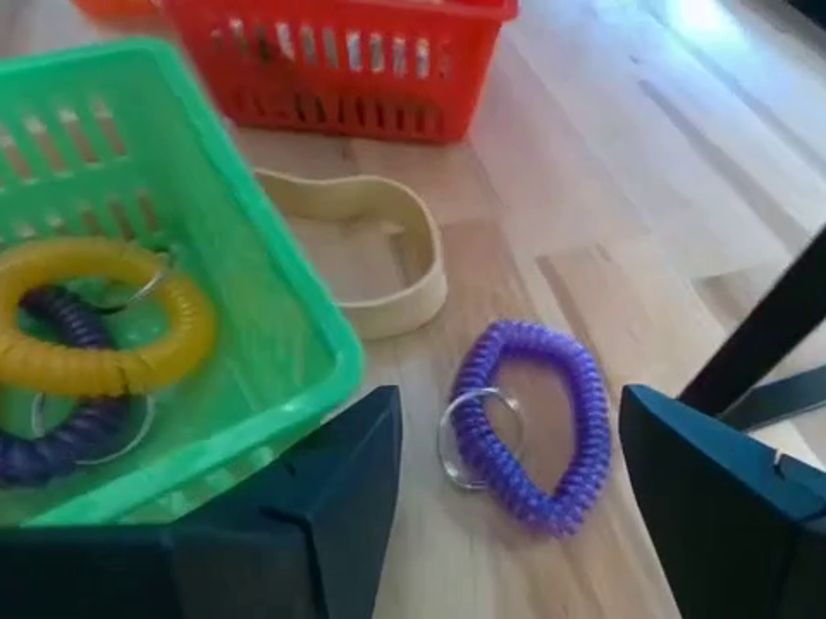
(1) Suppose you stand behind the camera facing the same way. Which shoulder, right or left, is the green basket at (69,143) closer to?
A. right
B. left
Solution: B
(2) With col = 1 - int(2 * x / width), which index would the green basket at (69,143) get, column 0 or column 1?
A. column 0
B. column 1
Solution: B
